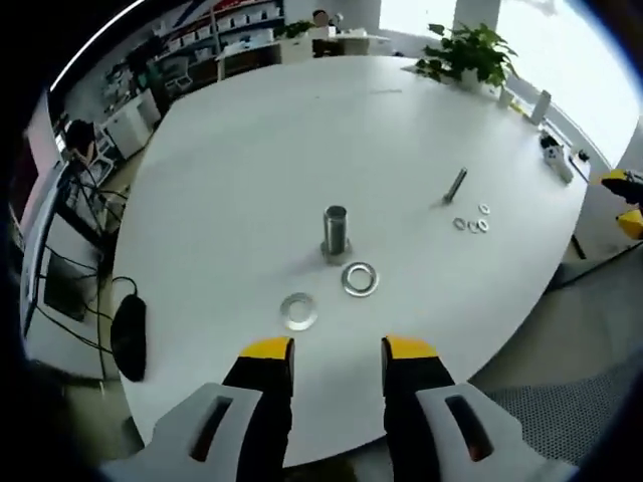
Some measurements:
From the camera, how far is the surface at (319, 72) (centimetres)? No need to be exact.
55
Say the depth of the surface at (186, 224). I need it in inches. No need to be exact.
9
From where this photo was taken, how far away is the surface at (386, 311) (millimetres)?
189
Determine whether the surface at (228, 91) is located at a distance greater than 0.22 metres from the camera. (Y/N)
Y
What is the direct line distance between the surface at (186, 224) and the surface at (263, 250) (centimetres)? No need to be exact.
13
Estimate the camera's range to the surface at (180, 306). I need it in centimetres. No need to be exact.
19
